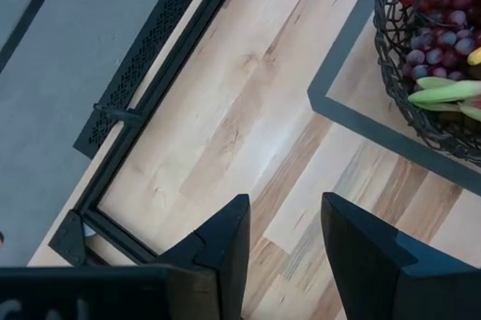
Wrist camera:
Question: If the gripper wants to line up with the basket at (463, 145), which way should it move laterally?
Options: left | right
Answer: right

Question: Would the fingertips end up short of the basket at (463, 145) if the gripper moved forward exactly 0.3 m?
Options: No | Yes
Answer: No

